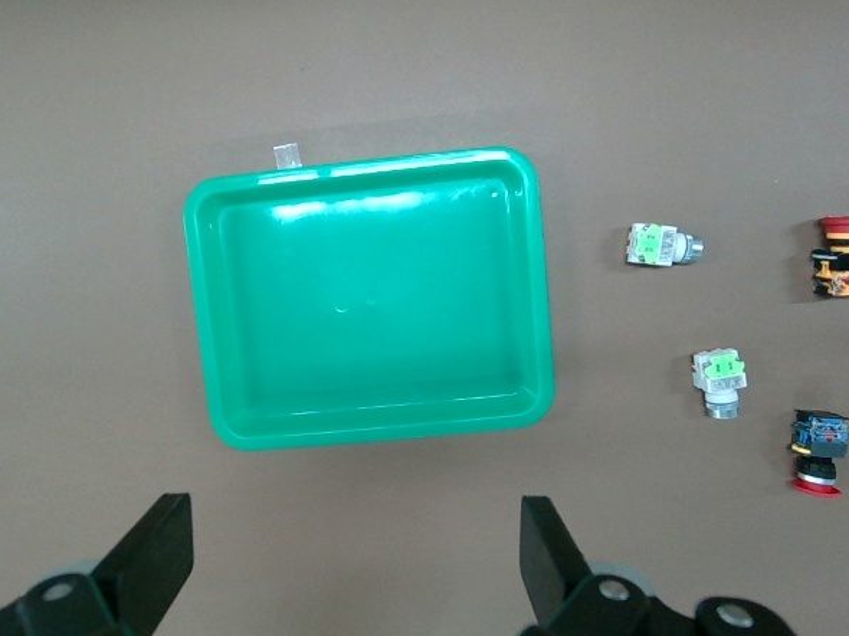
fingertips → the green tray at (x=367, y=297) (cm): 39.6
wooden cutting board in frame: no
